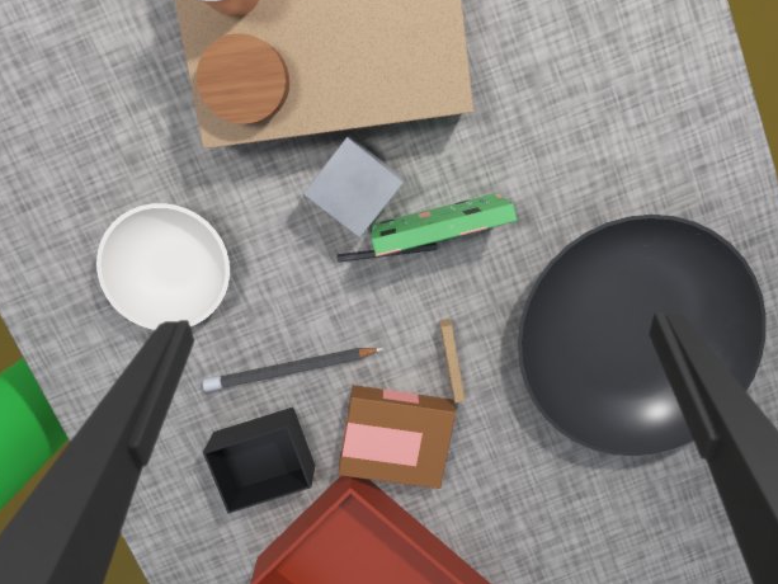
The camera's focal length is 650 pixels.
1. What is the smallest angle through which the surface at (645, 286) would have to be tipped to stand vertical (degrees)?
Approximately 90 deg
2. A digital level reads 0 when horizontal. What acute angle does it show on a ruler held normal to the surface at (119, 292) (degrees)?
Approximately 27 deg
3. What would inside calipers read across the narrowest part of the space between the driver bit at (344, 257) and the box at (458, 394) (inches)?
Approximately 2 in
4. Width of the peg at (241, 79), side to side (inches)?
Approximately 2 in
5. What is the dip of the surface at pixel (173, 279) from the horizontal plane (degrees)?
Approximately 0 deg
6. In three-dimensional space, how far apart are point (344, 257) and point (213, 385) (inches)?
Approximately 6 in
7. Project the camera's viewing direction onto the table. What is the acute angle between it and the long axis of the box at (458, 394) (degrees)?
Approximately 7 deg
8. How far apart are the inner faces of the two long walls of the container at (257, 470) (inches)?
Approximately 2 in
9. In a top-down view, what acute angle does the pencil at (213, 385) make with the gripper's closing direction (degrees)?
Approximately 10 deg
